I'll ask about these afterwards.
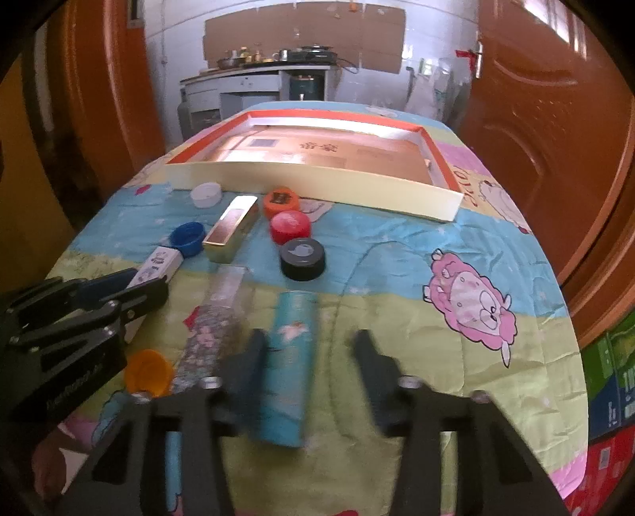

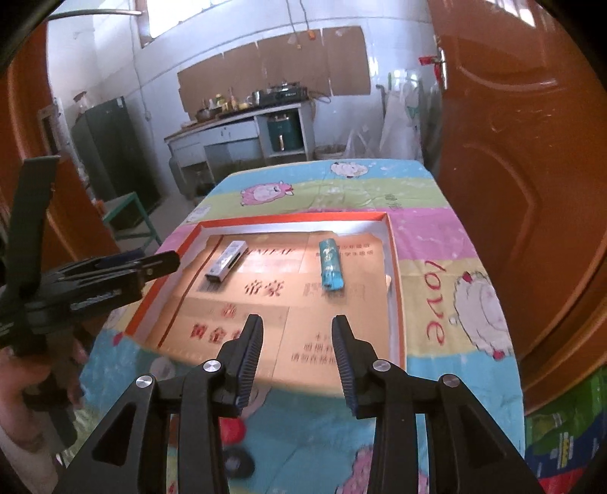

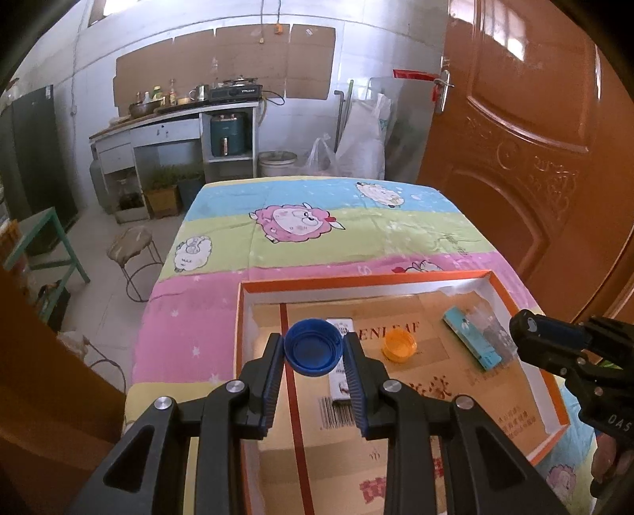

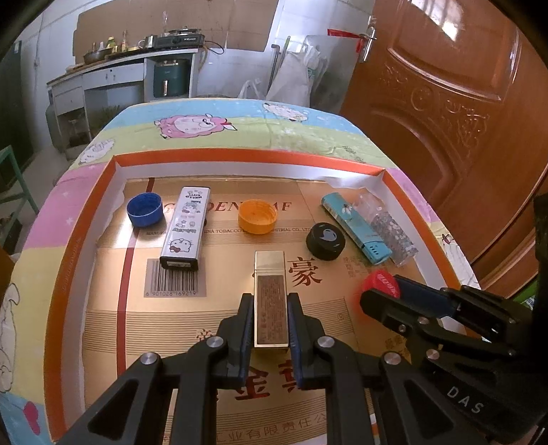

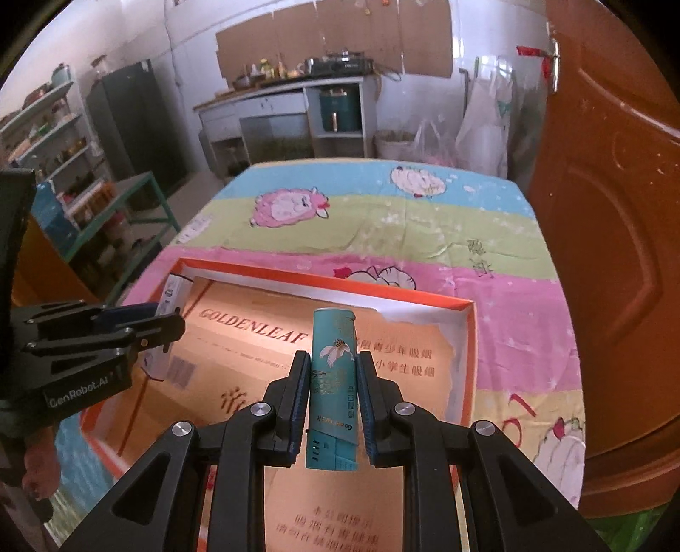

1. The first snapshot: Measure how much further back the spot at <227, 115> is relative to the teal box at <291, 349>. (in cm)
149.5 cm
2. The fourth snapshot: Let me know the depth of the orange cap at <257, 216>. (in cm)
16.6 cm
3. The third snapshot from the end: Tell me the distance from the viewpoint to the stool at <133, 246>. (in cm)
85.2 cm
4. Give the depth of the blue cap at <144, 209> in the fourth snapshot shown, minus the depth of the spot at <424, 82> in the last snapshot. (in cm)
-109.5 cm
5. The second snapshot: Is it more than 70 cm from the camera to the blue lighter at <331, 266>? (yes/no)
no
